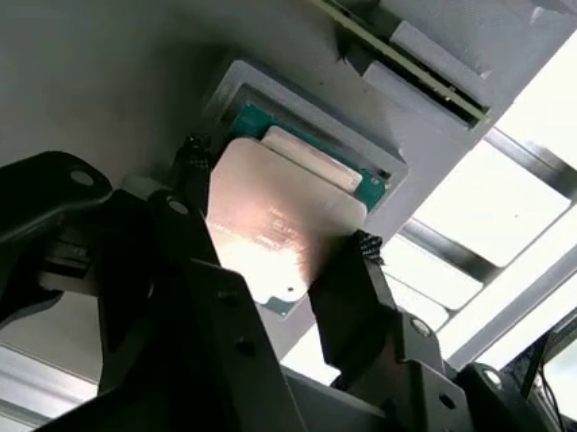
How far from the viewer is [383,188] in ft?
0.488

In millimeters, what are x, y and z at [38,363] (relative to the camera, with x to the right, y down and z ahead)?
(-101, 59, 203)

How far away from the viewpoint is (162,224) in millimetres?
101

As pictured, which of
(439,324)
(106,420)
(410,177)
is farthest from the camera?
(439,324)

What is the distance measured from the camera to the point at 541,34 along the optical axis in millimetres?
151

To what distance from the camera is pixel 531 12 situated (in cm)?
14.8

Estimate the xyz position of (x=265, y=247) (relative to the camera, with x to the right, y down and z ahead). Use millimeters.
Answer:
(-6, 9, 147)

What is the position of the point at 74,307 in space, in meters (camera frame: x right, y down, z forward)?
(-0.076, 0.032, 0.183)

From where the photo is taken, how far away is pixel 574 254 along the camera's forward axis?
198mm

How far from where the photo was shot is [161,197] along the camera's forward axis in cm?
11.0

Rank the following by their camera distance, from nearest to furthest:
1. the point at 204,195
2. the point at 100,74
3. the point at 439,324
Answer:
the point at 204,195 < the point at 100,74 < the point at 439,324

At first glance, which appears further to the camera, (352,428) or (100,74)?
(100,74)

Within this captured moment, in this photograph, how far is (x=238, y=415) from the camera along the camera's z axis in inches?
2.54

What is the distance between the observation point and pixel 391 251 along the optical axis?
7.51 inches

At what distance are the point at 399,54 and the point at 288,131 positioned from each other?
0.032 metres

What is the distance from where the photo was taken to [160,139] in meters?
0.156

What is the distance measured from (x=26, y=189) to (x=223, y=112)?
0.202ft

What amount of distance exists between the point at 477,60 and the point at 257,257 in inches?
3.14

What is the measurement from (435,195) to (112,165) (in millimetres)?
103

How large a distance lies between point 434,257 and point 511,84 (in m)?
0.063

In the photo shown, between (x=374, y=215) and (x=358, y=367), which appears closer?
(x=358, y=367)

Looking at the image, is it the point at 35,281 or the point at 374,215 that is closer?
the point at 35,281
